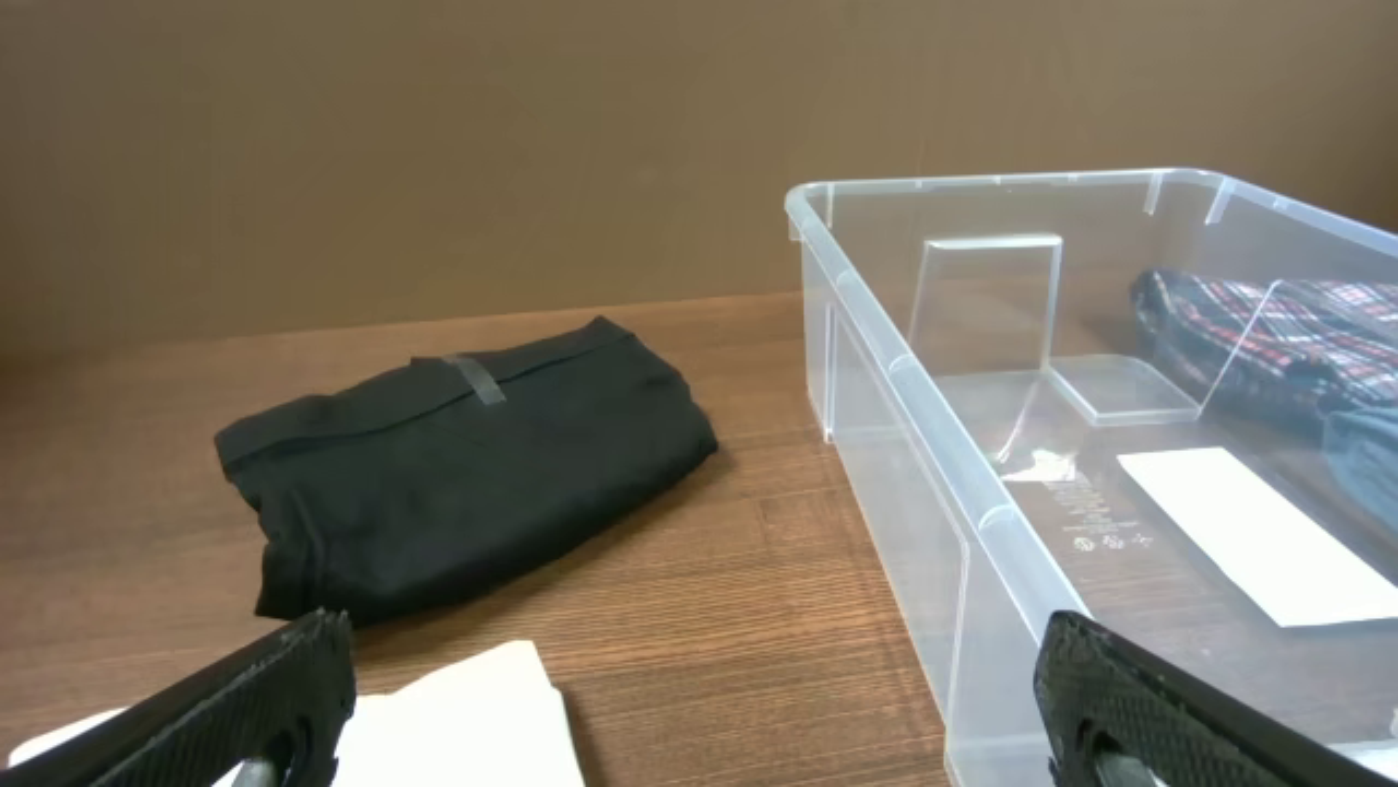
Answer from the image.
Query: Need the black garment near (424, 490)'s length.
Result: Approx. 22.2 centimetres.
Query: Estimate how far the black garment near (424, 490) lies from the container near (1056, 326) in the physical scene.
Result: Approx. 41.9 centimetres.
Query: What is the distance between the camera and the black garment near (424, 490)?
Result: Approx. 34.2 centimetres.
